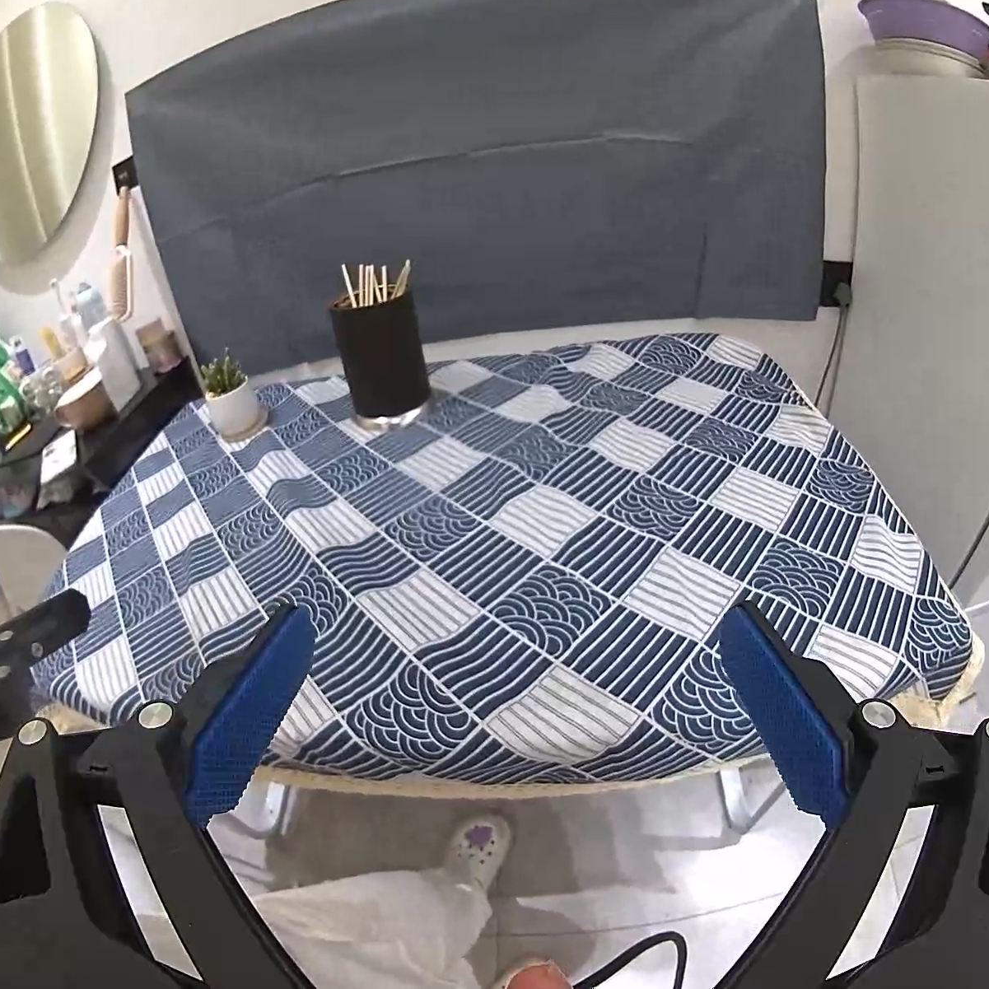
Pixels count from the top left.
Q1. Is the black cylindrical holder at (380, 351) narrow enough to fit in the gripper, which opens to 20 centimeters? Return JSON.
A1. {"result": true}

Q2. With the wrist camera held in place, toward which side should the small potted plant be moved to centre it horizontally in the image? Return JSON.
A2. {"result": "right"}

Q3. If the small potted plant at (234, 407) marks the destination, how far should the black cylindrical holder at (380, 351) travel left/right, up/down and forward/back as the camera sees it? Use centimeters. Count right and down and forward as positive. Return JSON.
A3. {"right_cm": -23.1, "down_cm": 5.4, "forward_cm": 5.2}

